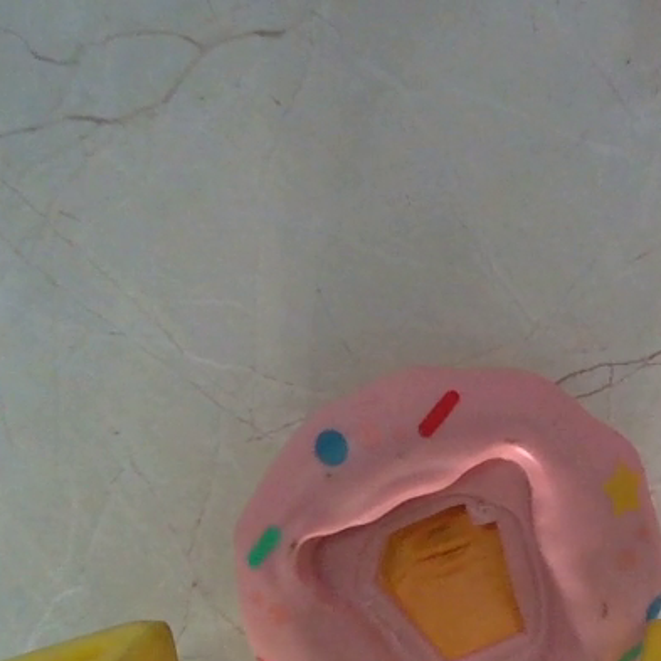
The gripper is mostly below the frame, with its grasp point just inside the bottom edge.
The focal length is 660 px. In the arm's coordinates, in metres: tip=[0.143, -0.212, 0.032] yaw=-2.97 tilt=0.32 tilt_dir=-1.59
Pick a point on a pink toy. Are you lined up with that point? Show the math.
Pink toy: at (451, 567)
Going straight down, the gripper lands at: (408, 655)
Offset right in the picture: about 0.006 m
Offset up in the picture: about 0.012 m
Picture right, in the arm's axes = (cos(yaw), sin(yaw)) = (cos(-2.97), sin(-2.97)) = (-0.985, -0.171)
Picture up, in the arm's axes = (-sin(yaw), cos(yaw)) = (0.171, -0.985)
Move = offset right * picture right + offset up * picture up = 0.006 * (-0.985, -0.171) + 0.012 * (0.171, -0.985) = (-0.004, -0.013) m
Target = tip + move = (0.143, -0.212) + (-0.004, -0.013) = (0.139, -0.225) m
Distance to move = sqrt((-0.004)^2 + (-0.013)^2) = 0.014 m
Lined up (within 0.02 m)? 0.014 < 0.02, so yes
